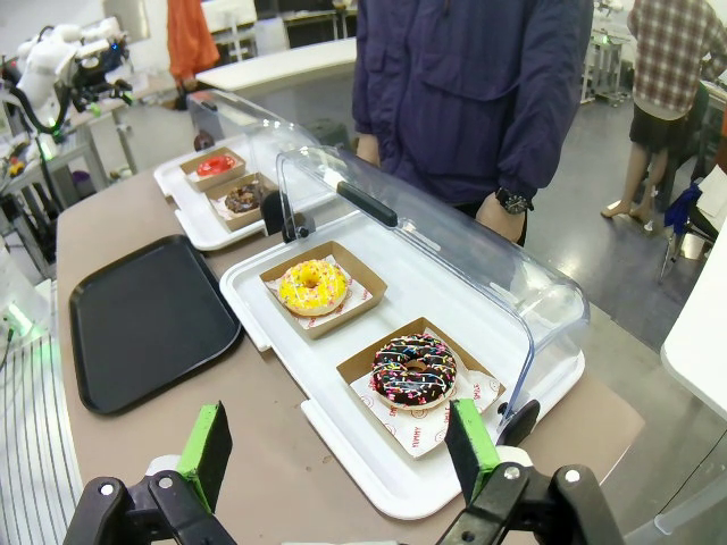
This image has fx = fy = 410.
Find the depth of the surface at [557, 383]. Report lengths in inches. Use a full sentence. In camera coordinates, the surface at [557, 383] has a depth of 16.5 in.
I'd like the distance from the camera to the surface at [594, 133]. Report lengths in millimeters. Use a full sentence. Seen from the camera, the surface at [594, 133] lies at a depth of 3049 mm.
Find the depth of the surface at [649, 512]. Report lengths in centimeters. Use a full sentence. The surface at [649, 512] is at a depth of 89.5 cm.
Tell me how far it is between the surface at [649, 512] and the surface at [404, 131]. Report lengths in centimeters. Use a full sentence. The surface at [649, 512] and the surface at [404, 131] are 128.9 cm apart.
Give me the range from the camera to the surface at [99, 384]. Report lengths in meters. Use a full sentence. The surface at [99, 384] appears at a camera distance of 0.485 m.
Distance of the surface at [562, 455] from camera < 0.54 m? Yes.
